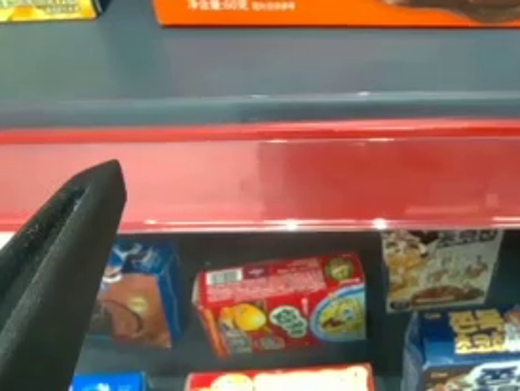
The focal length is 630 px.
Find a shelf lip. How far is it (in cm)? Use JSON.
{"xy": [352, 175], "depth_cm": 21.4}
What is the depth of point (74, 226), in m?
0.105
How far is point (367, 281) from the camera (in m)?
0.545
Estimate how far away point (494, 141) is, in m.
0.213
